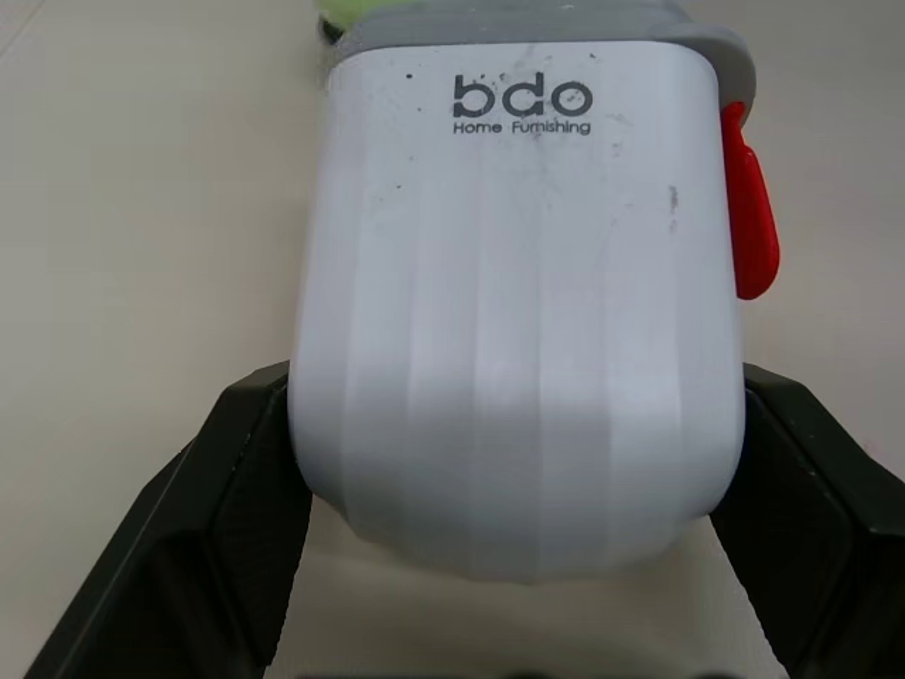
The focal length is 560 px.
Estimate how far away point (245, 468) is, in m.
0.07
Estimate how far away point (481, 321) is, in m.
0.07
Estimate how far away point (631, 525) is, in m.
0.07
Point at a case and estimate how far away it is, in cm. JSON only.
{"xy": [525, 324], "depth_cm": 6.7}
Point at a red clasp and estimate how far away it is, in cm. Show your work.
Position in the image: (748, 214)
Opposite edges: (742, 106), (760, 294)
Size in the image = √((760 - 742)² + (294 - 106)²) = 189 px
True size ≈ 3.0 cm
Distance from the camera = focal length × true size / size in the image = 560 × 3.0 / 189 = 8.9 cm
